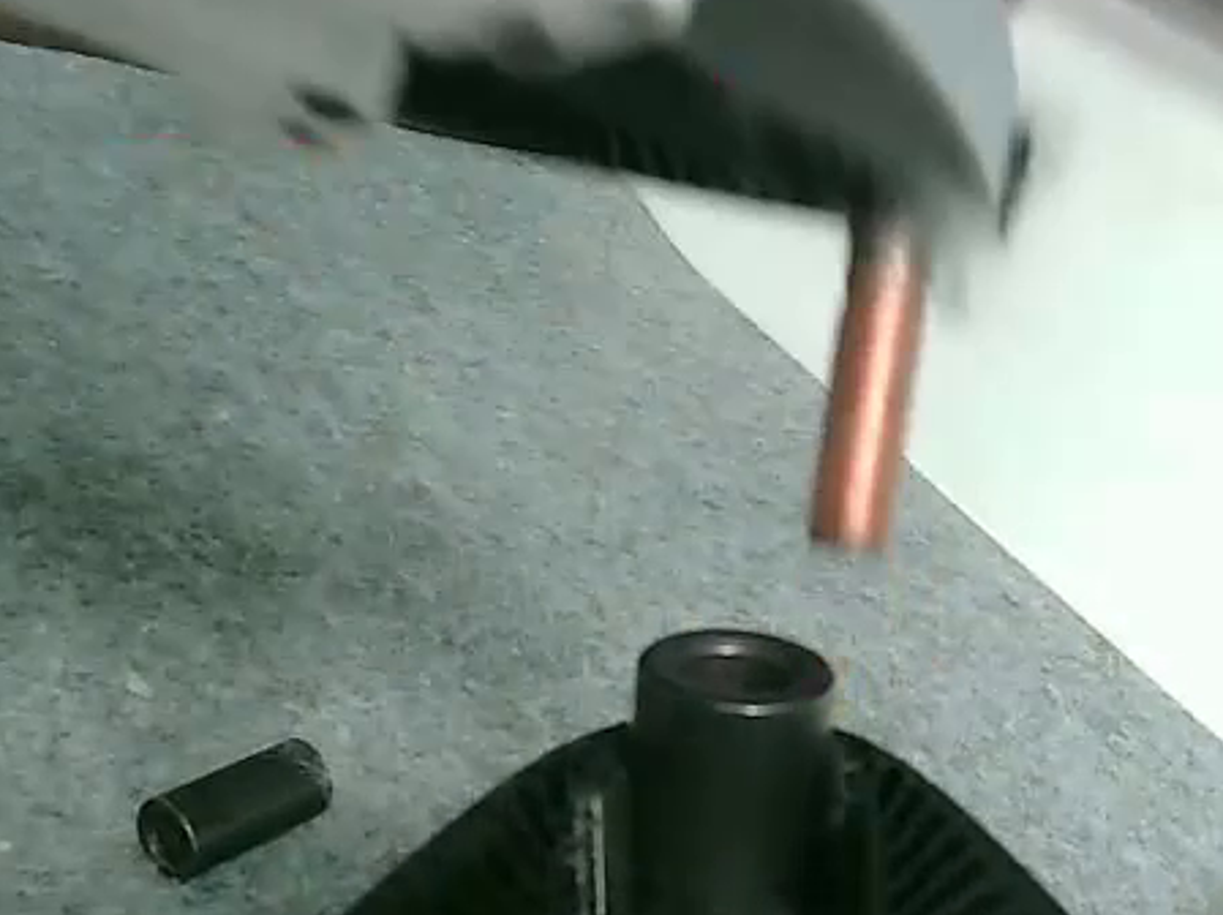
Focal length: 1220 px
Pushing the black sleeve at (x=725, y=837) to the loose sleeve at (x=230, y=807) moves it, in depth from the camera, farther
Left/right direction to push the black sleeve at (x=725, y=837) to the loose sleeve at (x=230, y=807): left.
